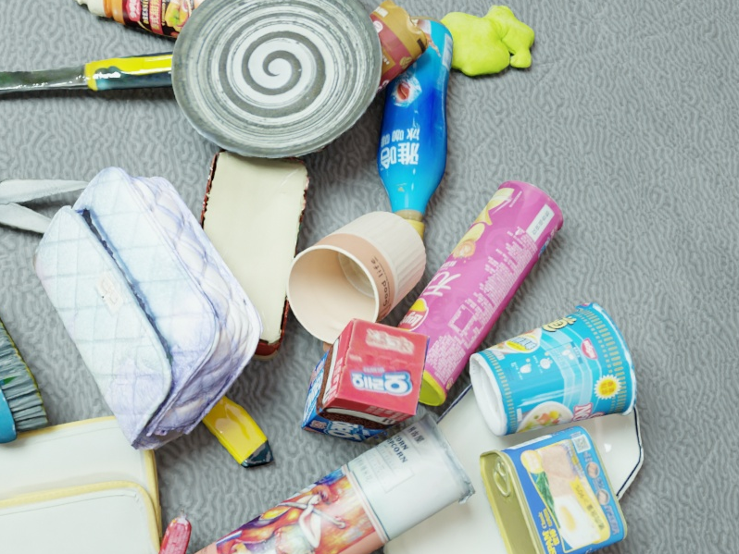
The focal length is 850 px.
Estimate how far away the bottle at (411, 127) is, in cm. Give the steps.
Edges: (428, 19), (406, 220)
Physical size ~ 18.8 cm
Size in pixels = sqrt((428 - 406)**2 + (220 - 19)**2) = 202 px
Depth = focal length * physical size / size in pixels = 850 * 18.8 / 202 = 79.1 cm
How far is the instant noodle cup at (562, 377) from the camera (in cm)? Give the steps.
Edges: (473, 390), (629, 351)
Physical size ~ 13.2 cm
Size in pixels = sqrt((629 - 473)**2 + (390 - 351)**2) = 161 px
Depth = focal length * physical size / size in pixels = 850 * 13.2 / 161 = 69.7 cm
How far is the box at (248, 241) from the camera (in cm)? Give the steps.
Edges: (292, 159), (259, 357)
Physical size ~ 17.0 cm
Size in pixels = sqrt((292 - 259)**2 + (357 - 159)**2) = 201 px
Depth = focal length * physical size / size in pixels = 850 * 17.0 / 201 = 71.9 cm
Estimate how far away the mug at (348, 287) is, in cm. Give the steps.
Edges: (293, 313), (421, 236)
Physical size ~ 12.6 cm
Size in pixels = sqrt((421 - 293)**2 + (313 - 236)**2) = 149 px
Depth = focal length * physical size / size in pixels = 850 * 12.6 / 149 = 71.9 cm
